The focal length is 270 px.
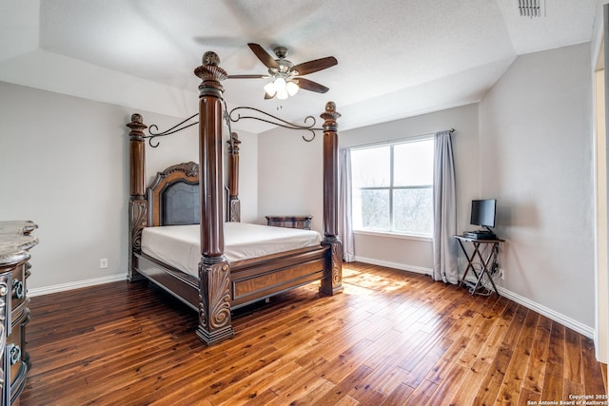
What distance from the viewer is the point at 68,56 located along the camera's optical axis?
9.96 ft

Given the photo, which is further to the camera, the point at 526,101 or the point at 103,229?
the point at 103,229

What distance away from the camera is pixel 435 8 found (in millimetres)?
2248

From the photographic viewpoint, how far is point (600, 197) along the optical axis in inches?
81.5

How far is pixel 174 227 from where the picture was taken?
152 inches

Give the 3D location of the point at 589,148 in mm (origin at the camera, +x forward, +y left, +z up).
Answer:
(2273, -2414, 459)

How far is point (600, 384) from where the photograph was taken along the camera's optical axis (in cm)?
169

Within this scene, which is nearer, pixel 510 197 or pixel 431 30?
pixel 431 30

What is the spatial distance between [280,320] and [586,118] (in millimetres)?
3257

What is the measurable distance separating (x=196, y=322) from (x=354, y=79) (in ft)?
11.2

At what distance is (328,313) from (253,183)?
368 cm

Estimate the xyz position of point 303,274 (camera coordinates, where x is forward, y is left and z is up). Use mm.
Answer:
(3037, 16, -808)

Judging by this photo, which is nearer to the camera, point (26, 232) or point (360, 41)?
point (26, 232)

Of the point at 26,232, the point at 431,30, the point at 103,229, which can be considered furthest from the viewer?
the point at 103,229

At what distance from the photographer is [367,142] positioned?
4.74 m

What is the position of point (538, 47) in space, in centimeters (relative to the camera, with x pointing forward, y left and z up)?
(262, -228, 153)

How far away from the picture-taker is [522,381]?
5.68 feet

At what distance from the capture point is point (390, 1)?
2.19m

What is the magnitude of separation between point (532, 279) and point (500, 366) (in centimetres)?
146

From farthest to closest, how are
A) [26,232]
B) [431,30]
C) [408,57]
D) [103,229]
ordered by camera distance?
[103,229] → [408,57] → [431,30] → [26,232]

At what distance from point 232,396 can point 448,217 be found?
11.5 feet

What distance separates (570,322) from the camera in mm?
2426

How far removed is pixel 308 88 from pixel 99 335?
3130 millimetres
